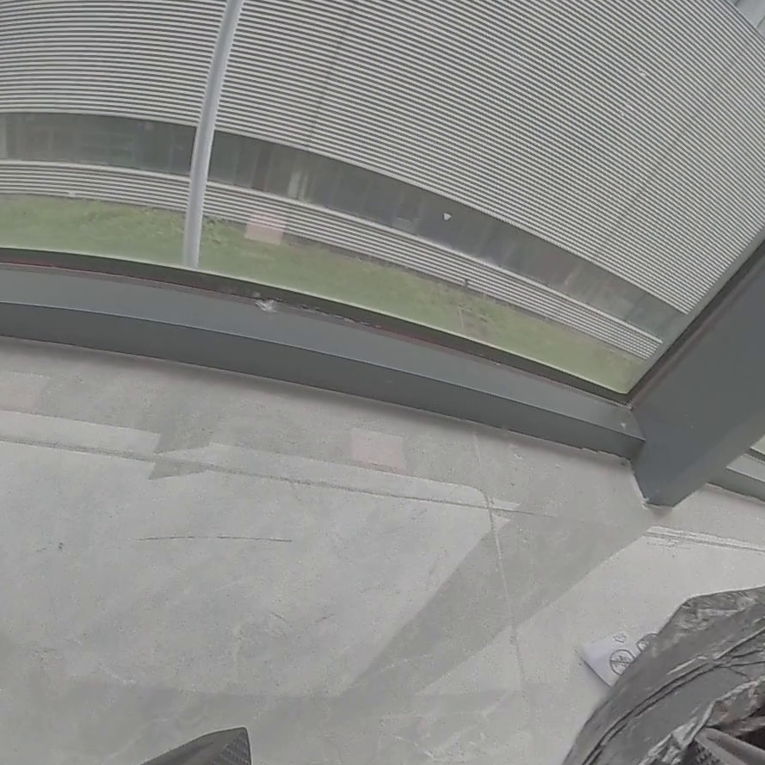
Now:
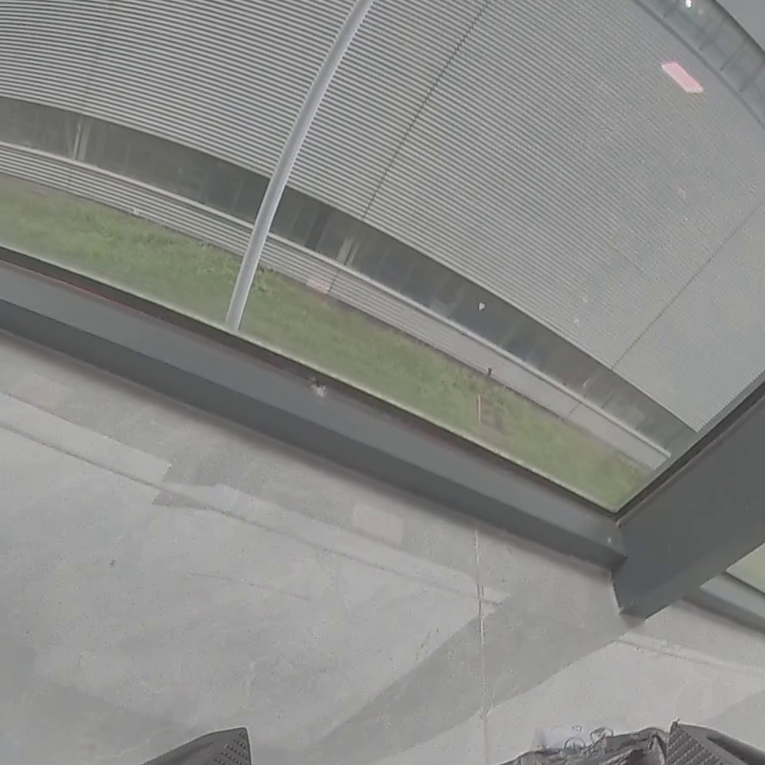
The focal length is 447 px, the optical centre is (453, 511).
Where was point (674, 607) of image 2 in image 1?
[700, 491]
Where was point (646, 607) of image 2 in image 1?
[672, 494]
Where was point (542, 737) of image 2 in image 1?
[582, 653]
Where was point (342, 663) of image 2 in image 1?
[341, 607]
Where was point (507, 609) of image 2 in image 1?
[522, 516]
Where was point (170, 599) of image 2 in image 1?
[132, 572]
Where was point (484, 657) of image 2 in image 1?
[504, 573]
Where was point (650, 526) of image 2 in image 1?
[665, 405]
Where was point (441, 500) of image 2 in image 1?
[429, 406]
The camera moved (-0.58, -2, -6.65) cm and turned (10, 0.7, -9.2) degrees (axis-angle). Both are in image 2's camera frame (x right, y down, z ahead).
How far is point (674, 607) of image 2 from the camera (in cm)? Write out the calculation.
Match in image 1: (700, 491)
Lens distortion: too large to triangulate
Depth: about 75.7 cm
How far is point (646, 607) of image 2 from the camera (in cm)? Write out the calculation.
Match in image 1: (672, 494)
Lens distortion: too large to triangulate
Depth: about 65.0 cm
